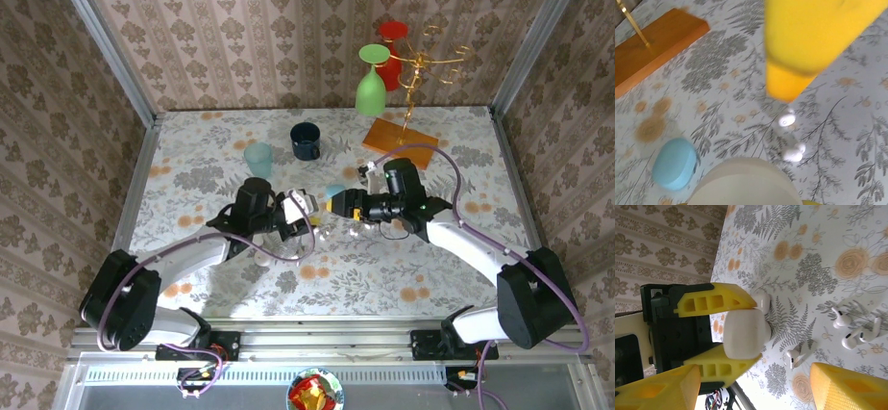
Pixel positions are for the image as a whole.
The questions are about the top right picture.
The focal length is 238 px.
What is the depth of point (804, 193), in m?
0.232
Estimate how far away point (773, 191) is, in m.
0.069
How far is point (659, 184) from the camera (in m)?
0.253
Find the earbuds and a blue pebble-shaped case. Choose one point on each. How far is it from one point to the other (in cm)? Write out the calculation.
Earbuds: pixel (793, 152), depth ≈ 24.6 cm
Blue pebble-shaped case: pixel (674, 163), depth ≈ 25.9 cm
Difference across the image ≈ 12.7 cm
Depth difference = 25.9 - 24.6 = 1.3 cm
Distance = sqrt(difference across the image^2 + depth difference^2) = sqrt(12.7^2 + 1.3^2) = 12.8 cm
